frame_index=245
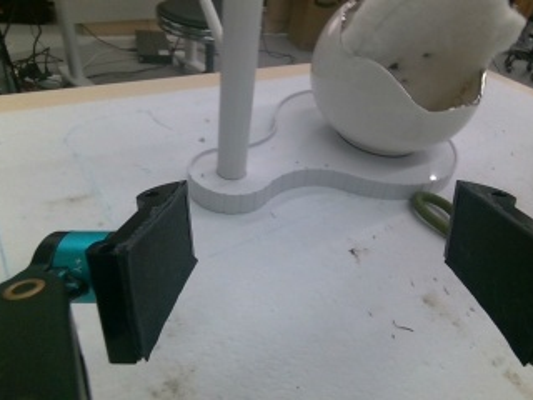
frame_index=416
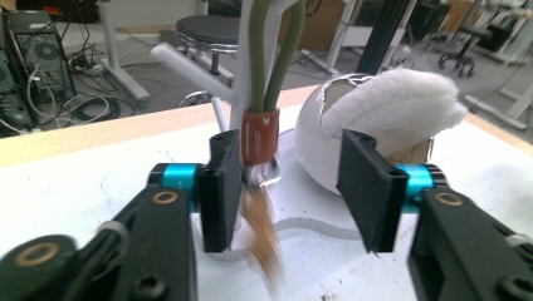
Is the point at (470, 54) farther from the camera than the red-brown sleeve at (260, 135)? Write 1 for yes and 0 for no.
1

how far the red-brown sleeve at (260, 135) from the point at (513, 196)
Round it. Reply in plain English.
The real-world distance between the red-brown sleeve at (260, 135) and the point at (513, 196) is approximately 17 in.

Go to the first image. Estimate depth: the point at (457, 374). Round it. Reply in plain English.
In camera coordinates, the point at (457, 374) has a depth of 7 in.

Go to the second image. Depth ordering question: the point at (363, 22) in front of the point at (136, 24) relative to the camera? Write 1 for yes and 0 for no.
0

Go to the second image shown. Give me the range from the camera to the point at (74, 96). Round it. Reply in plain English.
From where the picture was taken, the point at (74, 96) is about 52 in away.

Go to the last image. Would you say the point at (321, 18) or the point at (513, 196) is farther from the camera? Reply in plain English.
Measured from the camera, the farther of the point at (321, 18) and the point at (513, 196) is the point at (321, 18).

